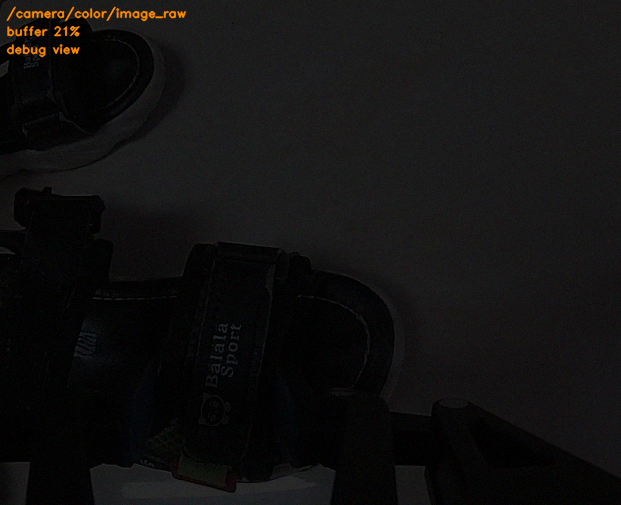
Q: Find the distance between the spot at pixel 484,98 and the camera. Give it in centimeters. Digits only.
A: 21.9
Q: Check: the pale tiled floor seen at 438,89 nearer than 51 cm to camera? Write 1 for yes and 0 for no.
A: 1
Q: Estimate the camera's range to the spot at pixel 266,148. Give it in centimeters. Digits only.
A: 23.1
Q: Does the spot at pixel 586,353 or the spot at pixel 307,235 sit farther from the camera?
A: spot at pixel 307,235
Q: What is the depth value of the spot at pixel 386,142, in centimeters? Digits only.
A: 22.1
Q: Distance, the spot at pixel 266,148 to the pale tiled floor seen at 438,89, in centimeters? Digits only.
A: 8.5
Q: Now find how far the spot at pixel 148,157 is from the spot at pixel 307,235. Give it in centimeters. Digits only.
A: 9.2
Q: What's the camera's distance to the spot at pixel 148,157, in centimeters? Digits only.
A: 24.2
